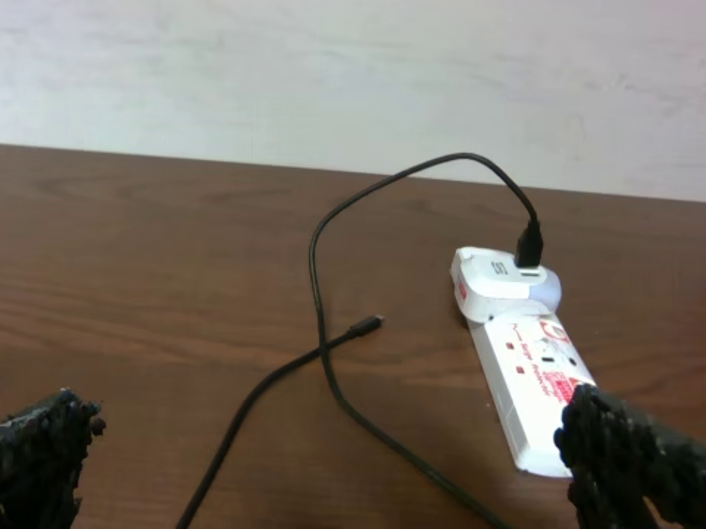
The point at (558, 121) appears at a camera distance of 59.1 cm.
Between the point at (639, 460) and the point at (694, 50), the lens is nearest to the point at (639, 460).
The point at (284, 431) and the point at (119, 66) sit about 47.1 cm from each other.
Of the point at (333, 78) and the point at (284, 431), the one with the larger depth is the point at (333, 78).
